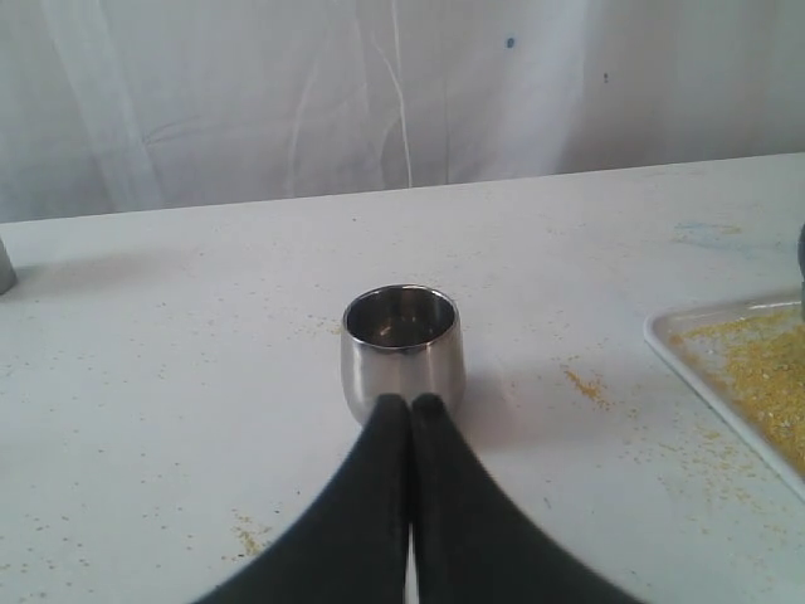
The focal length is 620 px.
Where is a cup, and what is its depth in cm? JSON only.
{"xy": [400, 330], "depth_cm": 38.6}
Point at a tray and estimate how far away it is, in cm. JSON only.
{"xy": [697, 339], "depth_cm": 43.9}
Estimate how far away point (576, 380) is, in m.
0.409
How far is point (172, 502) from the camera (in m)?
0.336
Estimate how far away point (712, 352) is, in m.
0.425
